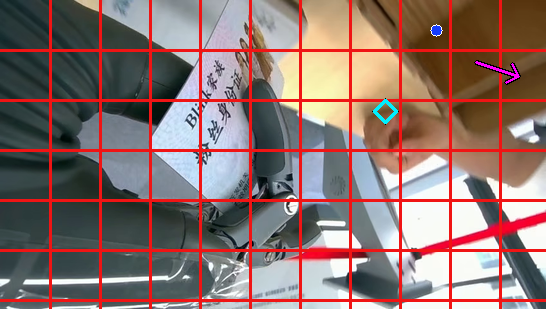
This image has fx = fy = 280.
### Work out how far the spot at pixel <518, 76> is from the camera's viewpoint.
approx. 0.157 meters

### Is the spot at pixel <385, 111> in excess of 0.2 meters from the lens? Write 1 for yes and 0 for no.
1

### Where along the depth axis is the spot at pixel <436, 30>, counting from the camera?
approx. 0.179 meters

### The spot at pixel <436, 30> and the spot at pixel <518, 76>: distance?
approx. 0.055 meters

